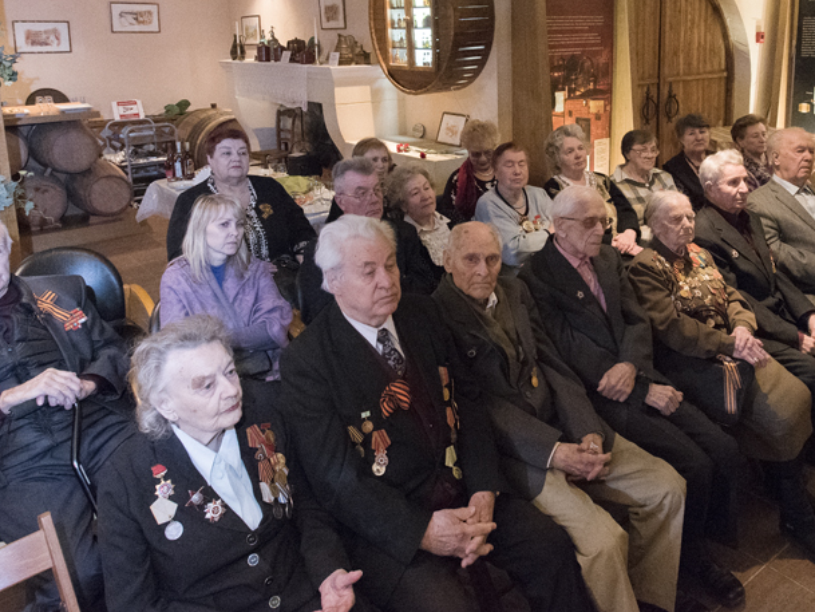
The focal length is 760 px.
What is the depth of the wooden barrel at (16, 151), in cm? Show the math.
Edge pixels: (12, 129), (17, 173)
True size: about 37.6 cm
Apparent size = sqrt((17 - 12)^2 + (173 - 129)^2) = 44 px
Depth = focal length * true size / apparent size = 760 * 37.6 / 44 = 649.5 cm
